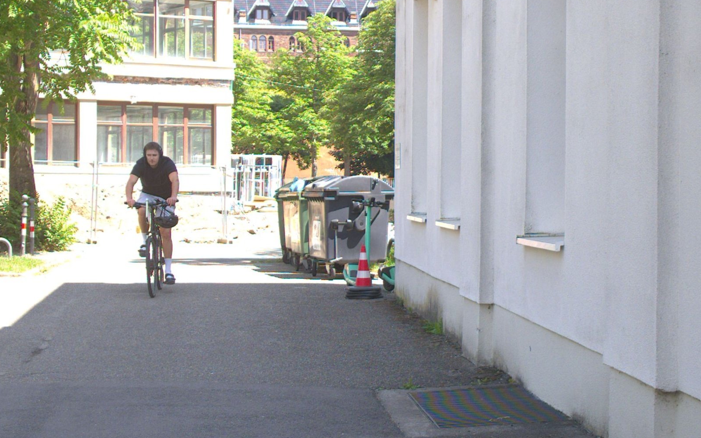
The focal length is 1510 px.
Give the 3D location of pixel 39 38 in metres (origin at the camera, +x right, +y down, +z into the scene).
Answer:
(-5.47, -3.14, 26.40)

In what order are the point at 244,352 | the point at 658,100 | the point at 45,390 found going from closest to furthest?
1. the point at 658,100
2. the point at 45,390
3. the point at 244,352

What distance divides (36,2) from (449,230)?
19590mm

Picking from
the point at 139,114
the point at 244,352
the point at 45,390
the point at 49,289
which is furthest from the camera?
the point at 139,114

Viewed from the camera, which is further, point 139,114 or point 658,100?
point 139,114

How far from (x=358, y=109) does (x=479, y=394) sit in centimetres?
6067

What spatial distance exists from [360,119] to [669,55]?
211 feet

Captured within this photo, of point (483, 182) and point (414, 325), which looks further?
point (414, 325)

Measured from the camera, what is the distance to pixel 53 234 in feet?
93.9

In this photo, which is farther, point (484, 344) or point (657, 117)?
point (484, 344)

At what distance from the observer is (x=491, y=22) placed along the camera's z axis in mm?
11127

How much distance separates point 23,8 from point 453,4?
45.5 ft

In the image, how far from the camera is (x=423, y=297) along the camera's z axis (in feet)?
52.0

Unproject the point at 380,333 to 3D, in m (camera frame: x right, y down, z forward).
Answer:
(0.28, 1.06, 13.97)

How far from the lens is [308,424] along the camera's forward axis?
30.0 feet

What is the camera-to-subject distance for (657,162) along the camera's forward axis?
6.86 metres

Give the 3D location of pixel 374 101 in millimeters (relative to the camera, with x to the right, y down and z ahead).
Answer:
(1129, -5445, 70635)

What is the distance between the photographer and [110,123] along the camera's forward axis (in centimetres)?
5750

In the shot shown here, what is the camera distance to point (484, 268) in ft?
37.5

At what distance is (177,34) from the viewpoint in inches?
2573

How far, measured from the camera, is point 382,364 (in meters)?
11.8

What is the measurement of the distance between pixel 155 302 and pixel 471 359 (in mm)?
5906

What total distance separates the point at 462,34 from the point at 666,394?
747 centimetres
